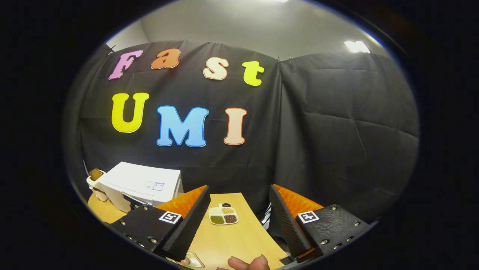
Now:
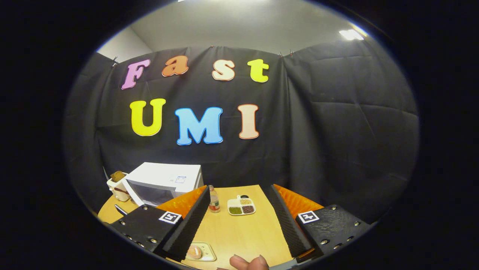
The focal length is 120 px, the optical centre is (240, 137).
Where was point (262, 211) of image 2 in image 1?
[245, 221]
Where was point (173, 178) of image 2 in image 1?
[150, 184]
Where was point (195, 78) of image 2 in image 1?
[185, 75]
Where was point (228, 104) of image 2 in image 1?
[216, 106]
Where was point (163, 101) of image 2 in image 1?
[146, 96]
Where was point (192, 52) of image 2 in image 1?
[187, 46]
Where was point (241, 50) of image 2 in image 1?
[238, 50]
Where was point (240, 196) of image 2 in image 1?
[222, 205]
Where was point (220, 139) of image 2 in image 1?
[203, 143]
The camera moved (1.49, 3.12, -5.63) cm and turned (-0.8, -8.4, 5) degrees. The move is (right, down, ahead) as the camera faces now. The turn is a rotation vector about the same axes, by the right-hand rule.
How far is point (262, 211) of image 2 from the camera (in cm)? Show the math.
Match in image 1: (245, 221)
Lens distortion: too large to triangulate
Depth ≈ 52.6 cm
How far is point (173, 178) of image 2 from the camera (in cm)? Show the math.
Match in image 1: (150, 184)
Lens distortion: too large to triangulate
Depth ≈ 45.2 cm
